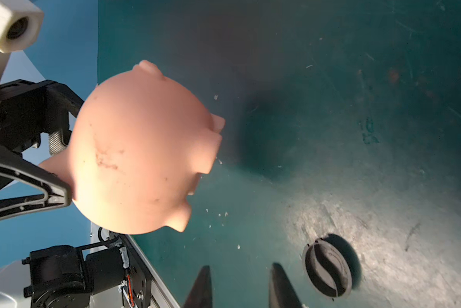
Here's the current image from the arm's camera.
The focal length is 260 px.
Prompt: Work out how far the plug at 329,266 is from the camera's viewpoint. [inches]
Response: About 6.9 inches

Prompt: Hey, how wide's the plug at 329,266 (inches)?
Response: About 1.5 inches

